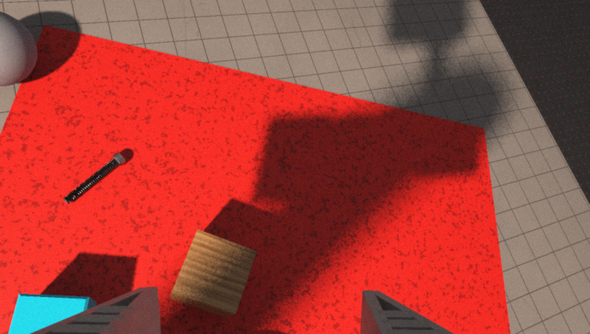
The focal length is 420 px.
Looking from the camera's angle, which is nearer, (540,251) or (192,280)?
(192,280)

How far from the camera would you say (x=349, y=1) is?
350mm

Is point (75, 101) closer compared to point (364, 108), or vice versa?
point (75, 101)

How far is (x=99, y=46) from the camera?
269 millimetres

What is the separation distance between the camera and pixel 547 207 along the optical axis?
32.8 cm

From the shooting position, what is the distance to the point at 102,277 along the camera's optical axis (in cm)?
22.0

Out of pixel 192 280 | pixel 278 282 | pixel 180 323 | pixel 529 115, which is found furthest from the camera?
pixel 529 115

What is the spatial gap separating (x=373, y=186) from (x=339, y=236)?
0.149 ft

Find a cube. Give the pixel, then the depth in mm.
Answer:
(213, 275), 206 mm

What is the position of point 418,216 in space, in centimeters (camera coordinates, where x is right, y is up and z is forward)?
(8.4, -3.4, 29.0)

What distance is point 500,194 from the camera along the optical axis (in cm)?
31.9

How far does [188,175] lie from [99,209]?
51 mm

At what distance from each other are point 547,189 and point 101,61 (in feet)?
1.112

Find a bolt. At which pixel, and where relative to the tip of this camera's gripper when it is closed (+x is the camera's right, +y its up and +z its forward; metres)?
(95, 177), offset (-0.099, 0.037, 0.110)

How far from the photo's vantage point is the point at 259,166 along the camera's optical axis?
0.270 m

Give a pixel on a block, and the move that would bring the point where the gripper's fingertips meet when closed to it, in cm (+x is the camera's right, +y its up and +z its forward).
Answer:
[45,311], offset (-9.8, -2.0, 6.1)

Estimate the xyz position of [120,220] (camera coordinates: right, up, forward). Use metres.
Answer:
(-0.096, -0.030, 0.233)

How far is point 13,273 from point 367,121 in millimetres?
232

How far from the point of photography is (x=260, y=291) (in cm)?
24.0

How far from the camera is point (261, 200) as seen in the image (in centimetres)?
26.1
